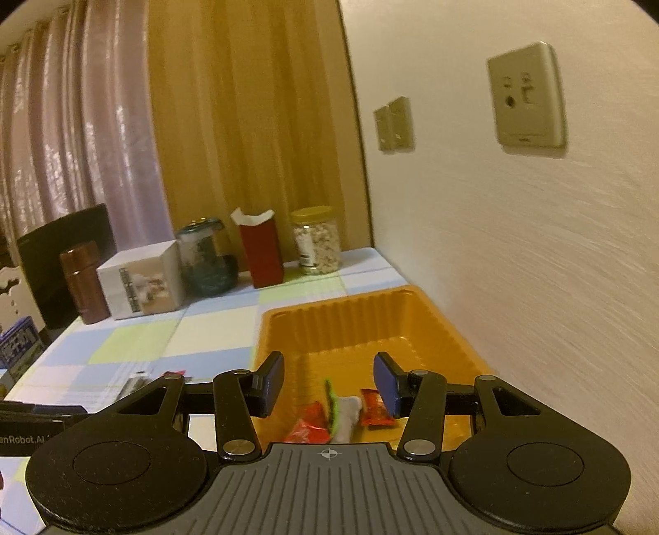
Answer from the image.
Which has the larger distance to the camera, pixel column 397, row 208 or the orange tray @ column 449, row 329?
pixel column 397, row 208

Depth to pixel column 116, row 190, please. Round it.
138 centimeters

Compared with pixel column 285, row 84, is pixel column 384, row 303 closer to the camera? (Y/N)
Y

